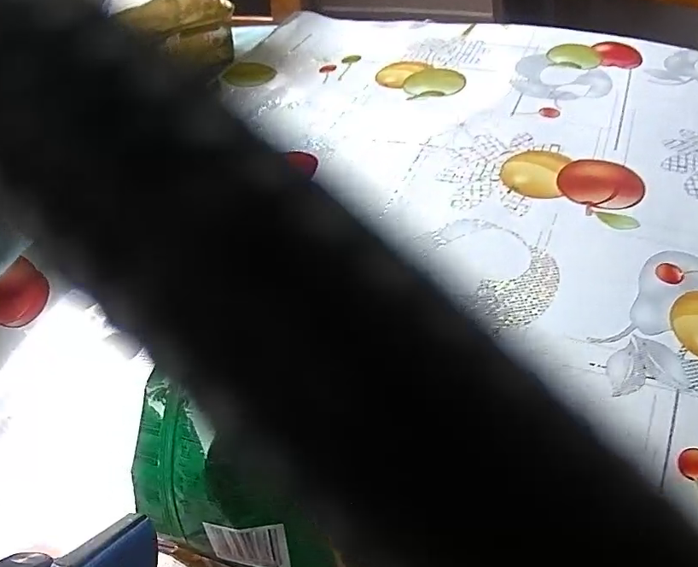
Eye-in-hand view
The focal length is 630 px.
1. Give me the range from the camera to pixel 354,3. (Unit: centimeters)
It's roughly 122.6 centimeters from the lens.
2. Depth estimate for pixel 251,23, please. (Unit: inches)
Roughly 29.8 inches from the viewpoint.
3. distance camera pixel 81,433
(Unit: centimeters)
Roughly 33.0 centimeters.
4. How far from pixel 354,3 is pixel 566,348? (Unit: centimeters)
Straight line: 110.1 centimeters.
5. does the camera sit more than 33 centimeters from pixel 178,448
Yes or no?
no
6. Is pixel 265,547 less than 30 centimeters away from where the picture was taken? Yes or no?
yes
